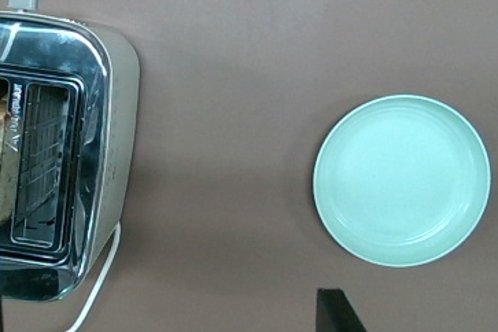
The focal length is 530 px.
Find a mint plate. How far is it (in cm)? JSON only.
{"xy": [402, 181], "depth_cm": 61.5}
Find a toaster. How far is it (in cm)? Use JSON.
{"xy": [28, 155], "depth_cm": 47.0}
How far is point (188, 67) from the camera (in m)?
0.62
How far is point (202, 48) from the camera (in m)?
0.62
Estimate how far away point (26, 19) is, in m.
0.44
